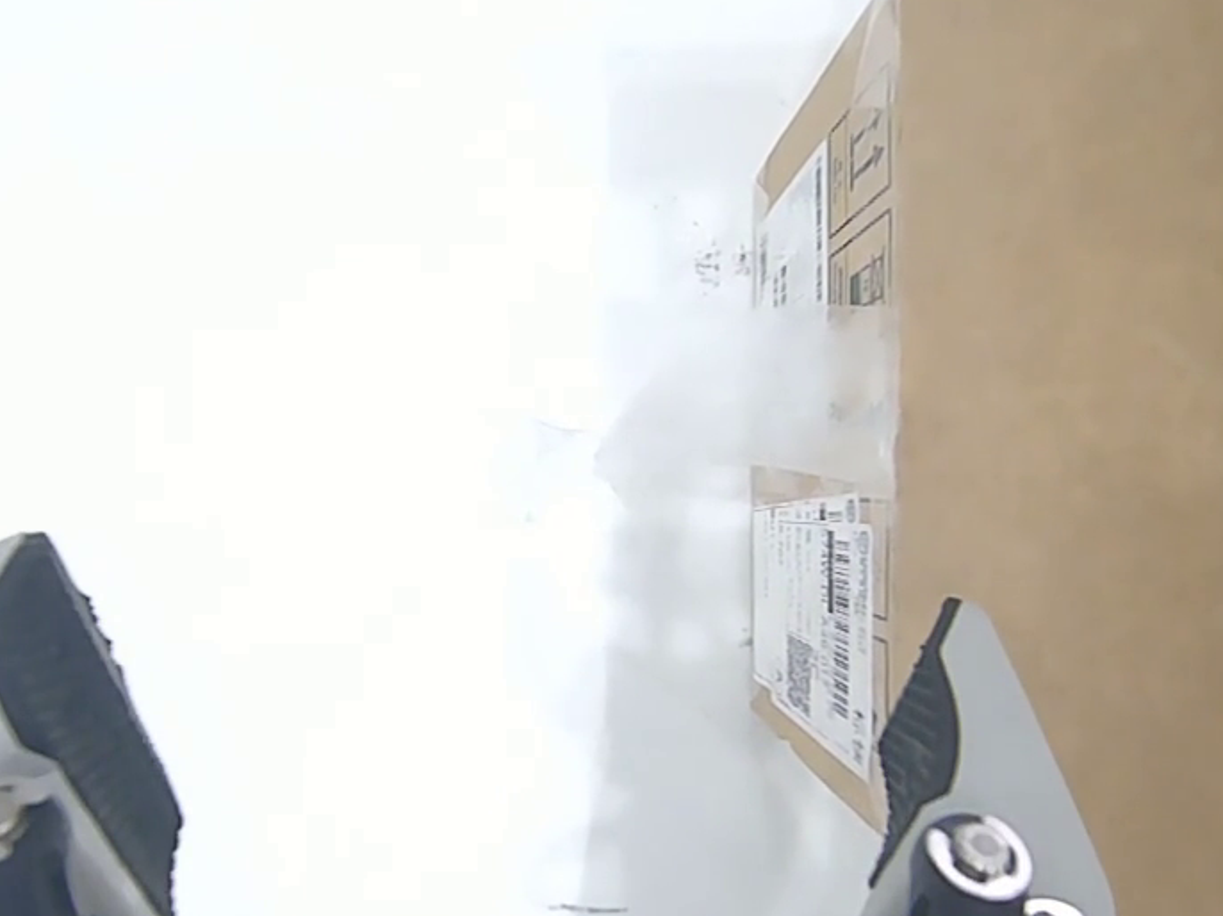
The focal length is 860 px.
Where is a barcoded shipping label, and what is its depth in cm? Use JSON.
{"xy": [815, 560], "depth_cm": 29.0}
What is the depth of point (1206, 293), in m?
0.14
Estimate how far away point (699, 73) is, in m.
0.37
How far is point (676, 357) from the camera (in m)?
0.38
